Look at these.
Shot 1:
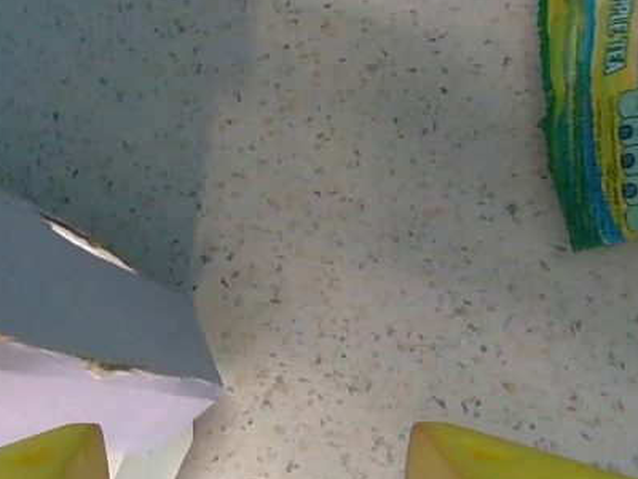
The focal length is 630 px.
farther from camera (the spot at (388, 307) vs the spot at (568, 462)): the spot at (388, 307)
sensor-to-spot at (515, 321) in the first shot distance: 212 mm
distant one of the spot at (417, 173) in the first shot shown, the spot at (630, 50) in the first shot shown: the spot at (417, 173) in the first shot shown
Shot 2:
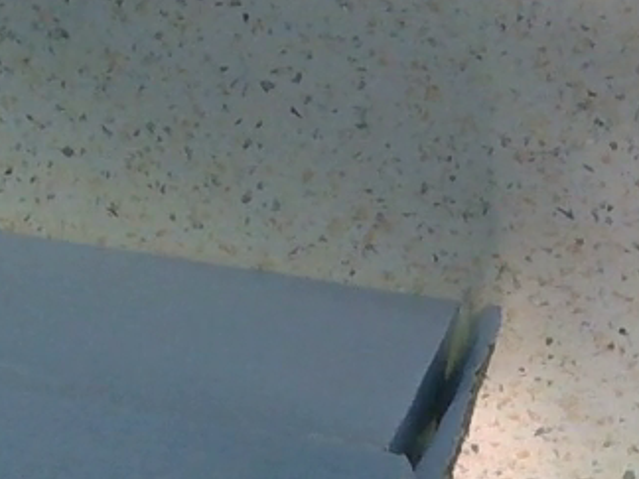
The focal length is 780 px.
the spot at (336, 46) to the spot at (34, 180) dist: 110 mm
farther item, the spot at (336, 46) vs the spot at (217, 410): the spot at (336, 46)
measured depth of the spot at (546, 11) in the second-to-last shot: 215 mm
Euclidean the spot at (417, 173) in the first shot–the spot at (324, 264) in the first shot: 46 mm
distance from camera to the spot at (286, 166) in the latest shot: 241 mm
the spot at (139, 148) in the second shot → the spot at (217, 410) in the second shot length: 145 mm
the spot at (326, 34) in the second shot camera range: 236 mm
